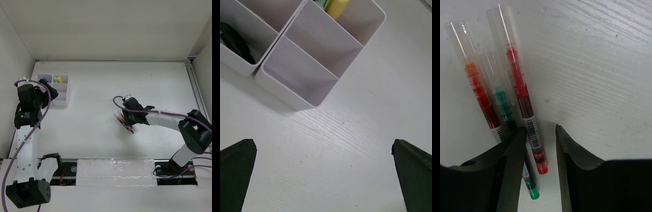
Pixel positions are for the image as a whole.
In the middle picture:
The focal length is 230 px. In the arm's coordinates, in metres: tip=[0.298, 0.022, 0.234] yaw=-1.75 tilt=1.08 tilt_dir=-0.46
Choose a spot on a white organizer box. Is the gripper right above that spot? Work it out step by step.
White organizer box: at (299, 86)
Spot straight below the gripper: (260, 145)
Offset right in the picture ≈ 0.058 m
Offset up in the picture ≈ 0.096 m
Picture right, in the arm's axes = (cos(yaw), sin(yaw)) = (cos(-1.75), sin(-1.75)) = (-0.178, -0.984)
Picture up, in the arm's axes = (-sin(yaw), cos(yaw)) = (0.984, -0.178)
Move = offset right × picture right + offset up × picture up = 0.058 × (-0.178, -0.984) + 0.096 × (0.984, -0.178) = (0.084, -0.074) m
Goal = tip + move = (0.298, 0.022) + (0.084, -0.074) = (0.382, -0.052) m
Distance to move = √(0.084² + (-0.074)²) = 0.112 m
Lined up (within 0.02 m)? 0.112 ≥ 0.02, so no
